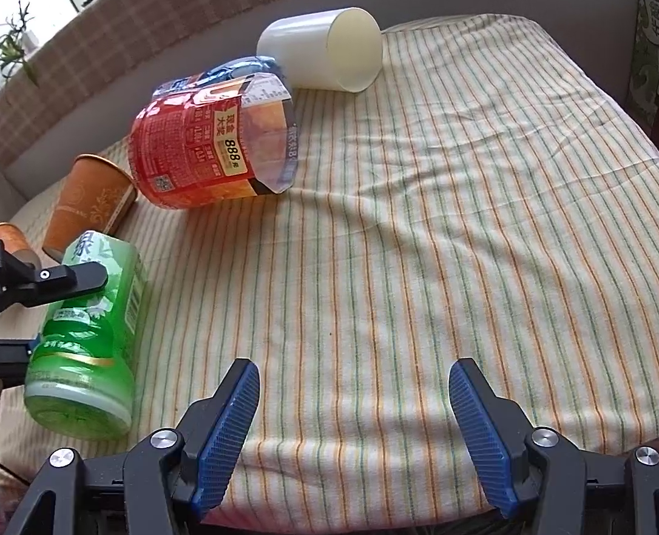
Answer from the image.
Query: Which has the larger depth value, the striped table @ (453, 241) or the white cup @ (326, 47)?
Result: white cup
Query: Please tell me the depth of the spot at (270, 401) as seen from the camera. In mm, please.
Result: 166
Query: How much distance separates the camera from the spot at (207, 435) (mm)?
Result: 77
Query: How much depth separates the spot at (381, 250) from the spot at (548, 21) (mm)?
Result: 212
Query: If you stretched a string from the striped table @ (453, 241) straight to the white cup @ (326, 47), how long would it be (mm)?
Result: 175
